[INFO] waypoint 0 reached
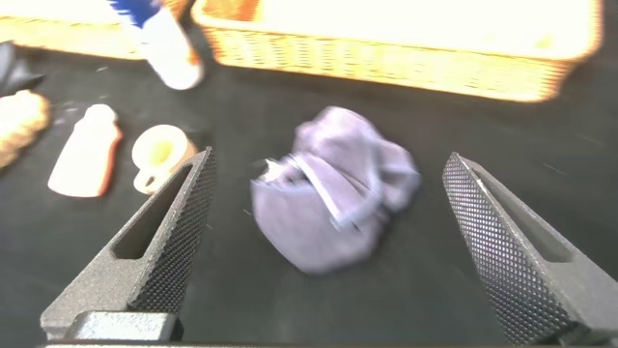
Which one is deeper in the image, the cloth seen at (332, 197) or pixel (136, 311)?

cloth seen at (332, 197)

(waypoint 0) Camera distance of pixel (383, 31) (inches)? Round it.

15

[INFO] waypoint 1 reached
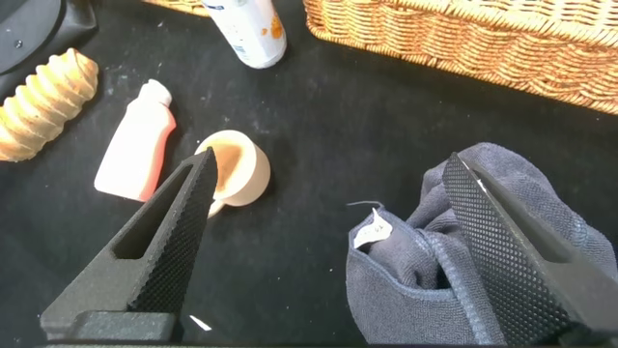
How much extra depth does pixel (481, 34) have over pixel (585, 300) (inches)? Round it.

5

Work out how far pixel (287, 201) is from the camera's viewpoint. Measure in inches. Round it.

10

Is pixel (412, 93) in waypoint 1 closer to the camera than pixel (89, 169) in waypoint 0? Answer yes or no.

yes

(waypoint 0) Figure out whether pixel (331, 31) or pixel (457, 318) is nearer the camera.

pixel (457, 318)

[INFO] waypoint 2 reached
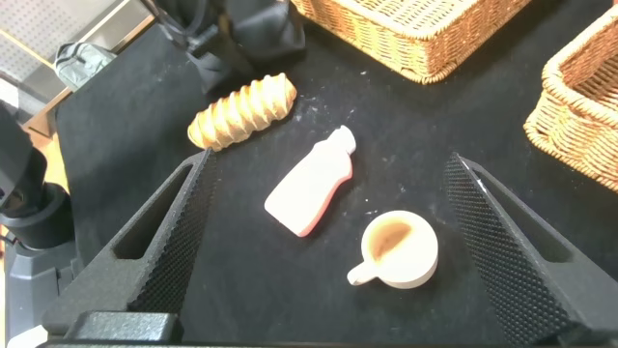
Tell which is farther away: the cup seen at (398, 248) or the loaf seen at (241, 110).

loaf

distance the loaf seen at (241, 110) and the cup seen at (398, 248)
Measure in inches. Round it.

9

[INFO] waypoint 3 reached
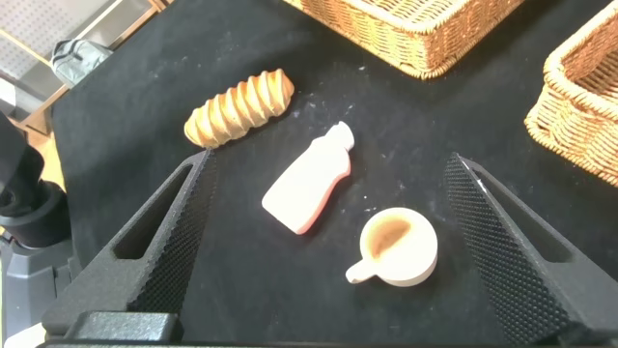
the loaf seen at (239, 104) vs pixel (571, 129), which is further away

loaf seen at (239, 104)

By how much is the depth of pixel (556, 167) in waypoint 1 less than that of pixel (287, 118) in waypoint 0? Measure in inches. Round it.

6

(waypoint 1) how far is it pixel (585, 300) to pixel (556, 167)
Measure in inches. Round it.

7

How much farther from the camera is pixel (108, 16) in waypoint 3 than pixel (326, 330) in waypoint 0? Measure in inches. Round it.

69

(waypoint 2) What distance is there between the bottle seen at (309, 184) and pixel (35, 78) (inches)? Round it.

109

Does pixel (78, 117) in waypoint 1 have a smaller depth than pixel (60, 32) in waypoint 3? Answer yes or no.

yes

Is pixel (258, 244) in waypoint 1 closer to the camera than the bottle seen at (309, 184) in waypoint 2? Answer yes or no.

yes

